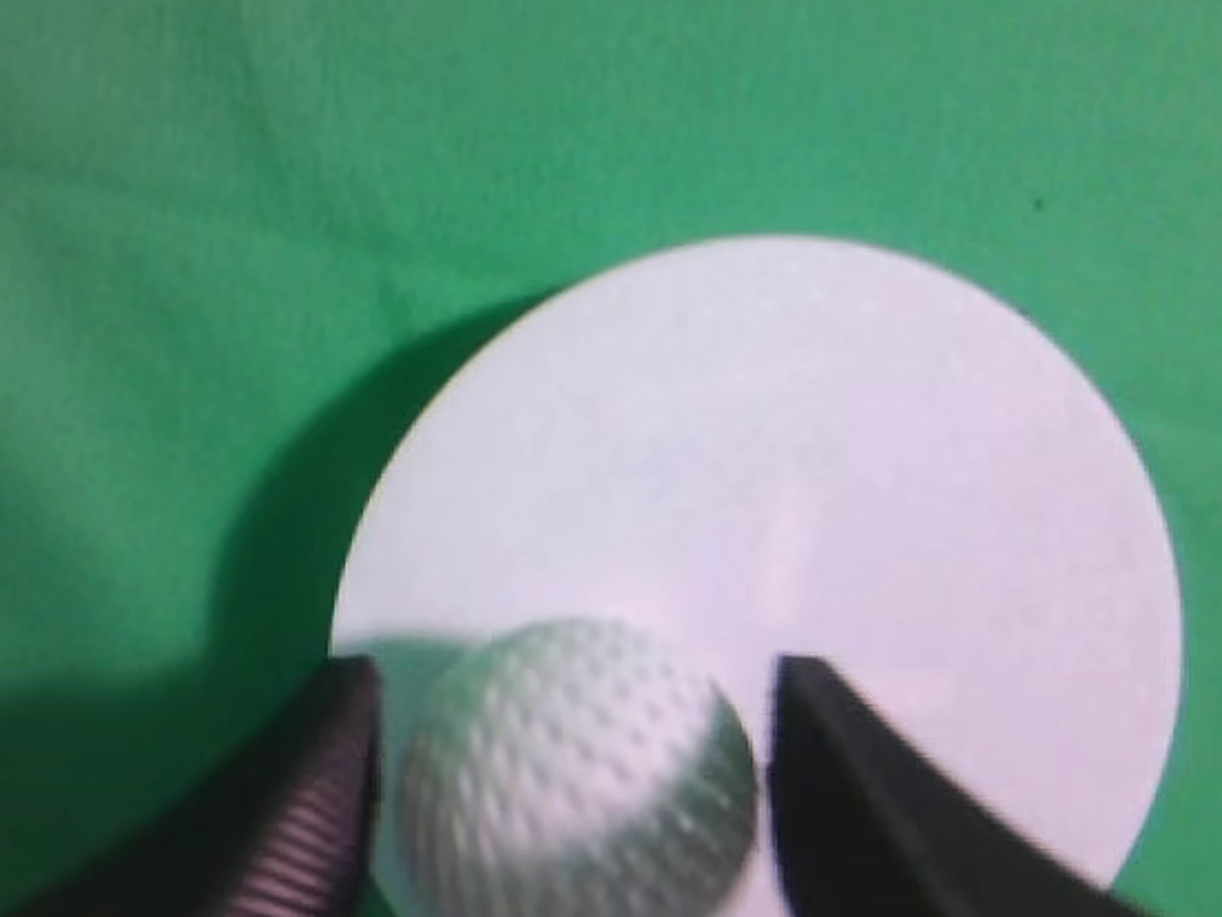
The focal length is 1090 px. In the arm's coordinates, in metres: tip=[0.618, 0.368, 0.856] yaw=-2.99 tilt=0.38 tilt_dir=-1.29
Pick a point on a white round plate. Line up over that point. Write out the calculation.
White round plate: at (751, 448)
Going straight down, the gripper lands at: (583, 741)
Offset right in the image ≈ 0.022 m
Offset up in the image ≈ 0.033 m
Image right, in the arm's axes = (cos(yaw), sin(yaw)) = (cos(-2.99), sin(-2.99)) = (-0.989, -0.151)
Image up, in the arm's axes = (-sin(yaw), cos(yaw)) = (0.151, -0.989)
Move = offset right * image right + offset up * image up = 0.022 * (-0.989, -0.151) + 0.033 * (0.151, -0.989) = (-0.017, -0.036) m
New position = tip + move = (0.618, 0.368) + (-0.017, -0.036) = (0.601, 0.332) m
Length of the move = sqrt((-0.017)^2 + (-0.036)^2) = 0.040 m
Lined up already (within 0.02 m)? 0.040 >= 0.02, so no
